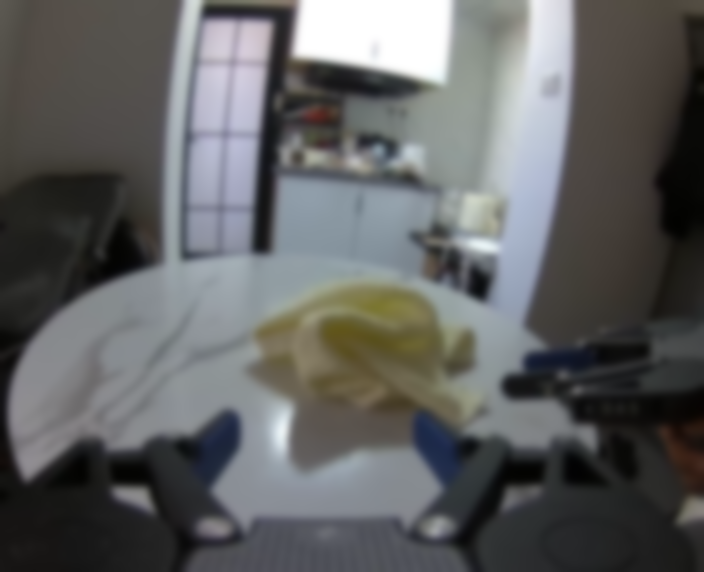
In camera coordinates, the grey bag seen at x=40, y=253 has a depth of 0.6 meters.
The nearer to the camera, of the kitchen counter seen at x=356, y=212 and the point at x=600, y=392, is the point at x=600, y=392.
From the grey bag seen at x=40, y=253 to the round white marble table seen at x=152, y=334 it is 0.5 meters.
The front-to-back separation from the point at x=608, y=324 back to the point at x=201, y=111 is 0.9 meters.
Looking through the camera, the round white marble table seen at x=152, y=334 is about 0.3 meters away.
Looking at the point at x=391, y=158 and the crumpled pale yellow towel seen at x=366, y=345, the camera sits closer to the crumpled pale yellow towel seen at x=366, y=345.
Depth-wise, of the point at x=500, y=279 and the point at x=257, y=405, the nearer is the point at x=257, y=405.
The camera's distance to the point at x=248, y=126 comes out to 2.4 meters.
